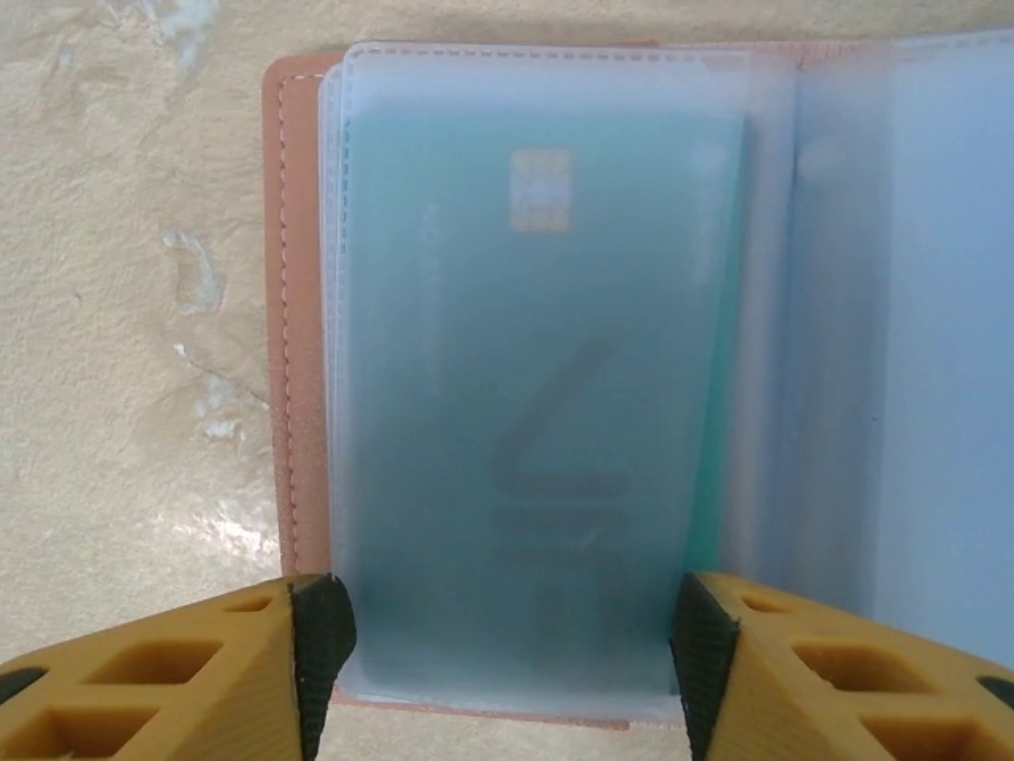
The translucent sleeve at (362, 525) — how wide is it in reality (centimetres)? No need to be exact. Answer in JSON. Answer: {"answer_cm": 6}
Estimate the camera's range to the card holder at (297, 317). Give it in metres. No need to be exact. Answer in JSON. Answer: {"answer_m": 0.10}
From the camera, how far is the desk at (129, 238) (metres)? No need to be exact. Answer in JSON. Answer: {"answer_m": 0.10}
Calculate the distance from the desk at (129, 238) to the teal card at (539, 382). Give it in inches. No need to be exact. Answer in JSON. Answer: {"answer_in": 3}
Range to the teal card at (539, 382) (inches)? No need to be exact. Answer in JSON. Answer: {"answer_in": 4}
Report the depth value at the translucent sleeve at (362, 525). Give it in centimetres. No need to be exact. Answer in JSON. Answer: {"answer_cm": 9}
